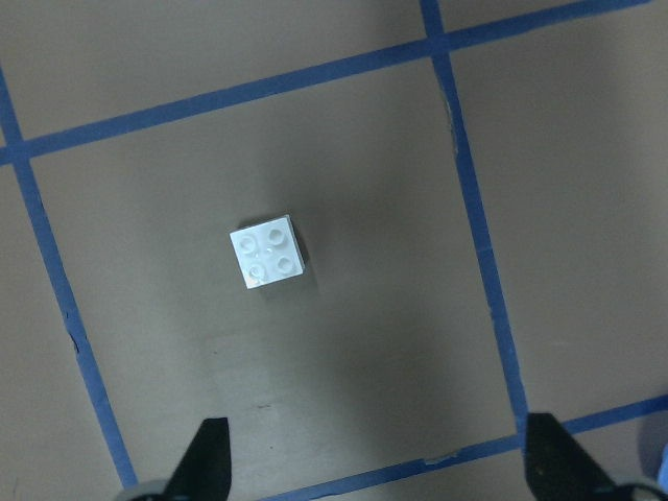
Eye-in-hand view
* **left-right and up-down from the tool axis to the white block located at (x=265, y=247):** Left: 2.0 in, up: 1.9 in
* **the white block located at (x=265, y=247) along-axis offset from fingertips:** 4.2 in
